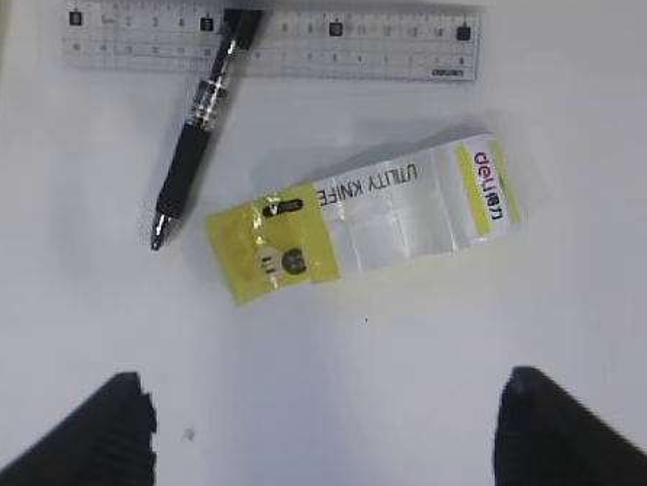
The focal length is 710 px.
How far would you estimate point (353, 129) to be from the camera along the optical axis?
288 millimetres

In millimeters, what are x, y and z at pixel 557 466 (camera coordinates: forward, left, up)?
(92, -30, -29)

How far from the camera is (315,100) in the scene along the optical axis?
0.288 meters

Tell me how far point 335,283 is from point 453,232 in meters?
0.061

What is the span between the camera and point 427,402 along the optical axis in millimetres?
300

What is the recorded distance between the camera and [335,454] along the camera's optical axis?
0.307m

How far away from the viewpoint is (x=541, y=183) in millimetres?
284

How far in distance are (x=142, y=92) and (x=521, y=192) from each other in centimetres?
16.0

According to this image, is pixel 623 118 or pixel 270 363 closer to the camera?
pixel 623 118

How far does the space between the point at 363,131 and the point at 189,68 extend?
0.246 ft

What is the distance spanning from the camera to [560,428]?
0.310ft

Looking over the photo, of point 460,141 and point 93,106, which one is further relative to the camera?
point 93,106

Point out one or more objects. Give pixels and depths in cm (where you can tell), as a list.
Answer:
- black pen [219, 81]: 28.3 cm
- waste paper [359, 216]: 26.7 cm
- clear ruler [272, 38]

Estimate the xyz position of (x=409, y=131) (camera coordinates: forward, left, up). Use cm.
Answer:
(28.6, -3.5, 4.5)

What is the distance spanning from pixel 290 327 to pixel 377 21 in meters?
0.130

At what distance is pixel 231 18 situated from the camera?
27.8 cm

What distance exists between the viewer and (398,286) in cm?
29.5

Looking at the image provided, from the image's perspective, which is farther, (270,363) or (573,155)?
(270,363)
